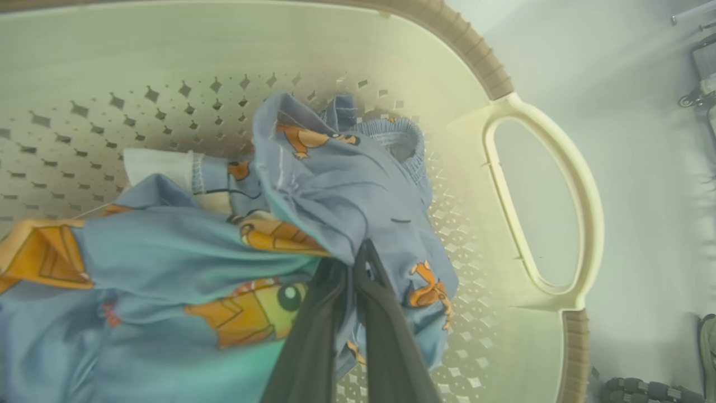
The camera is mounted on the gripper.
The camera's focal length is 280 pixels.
Can you measure the spot at column 651, row 178 to the spot at column 483, row 183 (cm)?
=> Roughly 53.0 centimeters in a straight line.
how far is the spot at column 650, row 137 from the spot at column 505, row 291 in real life
Give it in cm.
=> Approximately 56.7 centimeters.
Is the spot at column 651, row 178 nearer than 20 centimeters to the camera or not? Answer yes or no.
=> no
Compared with the spot at column 650, row 137, is the spot at column 656, row 337 farther from the camera? Answer yes or no.
=> no
The spot at column 505, row 291 vs the spot at column 584, row 280: how much deeper into the scene is the first (cm)?
=> 3.8 centimeters behind.
